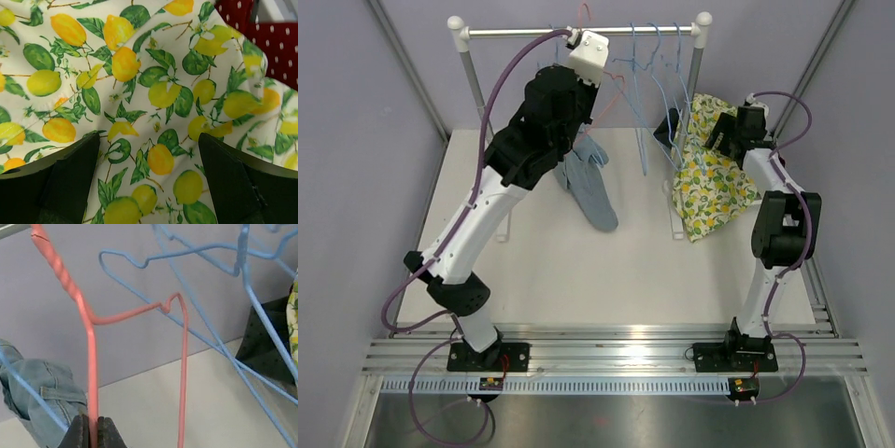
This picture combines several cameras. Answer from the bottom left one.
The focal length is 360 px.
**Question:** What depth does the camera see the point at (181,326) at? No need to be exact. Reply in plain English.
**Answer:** About 69 cm from the camera.

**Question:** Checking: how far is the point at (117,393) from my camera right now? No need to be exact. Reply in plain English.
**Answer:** It's roughly 72 cm from the lens.

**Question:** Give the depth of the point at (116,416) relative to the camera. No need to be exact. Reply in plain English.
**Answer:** Maybe 69 cm.

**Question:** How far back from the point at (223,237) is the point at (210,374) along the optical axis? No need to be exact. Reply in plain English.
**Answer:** The point at (210,374) is 14 cm farther back.

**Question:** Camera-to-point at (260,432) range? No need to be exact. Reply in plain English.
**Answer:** The point at (260,432) sits about 63 cm away.

